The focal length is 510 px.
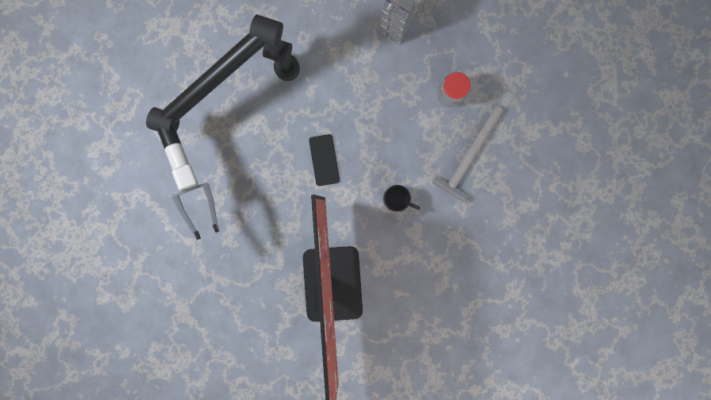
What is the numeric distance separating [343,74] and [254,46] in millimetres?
398

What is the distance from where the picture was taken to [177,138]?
4.300 ft

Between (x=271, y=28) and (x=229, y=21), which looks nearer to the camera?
(x=271, y=28)

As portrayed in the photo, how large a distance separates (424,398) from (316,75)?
103.2 centimetres

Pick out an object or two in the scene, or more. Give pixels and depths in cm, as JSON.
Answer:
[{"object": "hammer", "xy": [467, 159], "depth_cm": 151.6}, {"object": "box", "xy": [397, 18], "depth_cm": 136.4}, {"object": "mug", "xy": [397, 198], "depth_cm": 153.8}, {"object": "phone", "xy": [324, 159], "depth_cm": 153.9}]

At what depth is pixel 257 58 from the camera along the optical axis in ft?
5.10

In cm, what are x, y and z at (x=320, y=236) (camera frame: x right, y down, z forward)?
(-8.1, 8.5, 119.1)

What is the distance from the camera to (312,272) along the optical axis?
153.3 cm

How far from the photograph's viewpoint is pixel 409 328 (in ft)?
5.04

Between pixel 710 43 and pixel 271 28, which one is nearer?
pixel 271 28

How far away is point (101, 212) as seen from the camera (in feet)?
5.10

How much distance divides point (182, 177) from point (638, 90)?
4.408 feet

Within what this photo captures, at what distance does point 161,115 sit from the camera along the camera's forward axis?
1298 mm

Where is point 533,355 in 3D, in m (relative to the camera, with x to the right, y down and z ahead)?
(0.536, 0.467, 1.530)

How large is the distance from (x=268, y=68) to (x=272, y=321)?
2.521ft

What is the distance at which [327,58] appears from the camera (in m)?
1.55

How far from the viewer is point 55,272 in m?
1.55
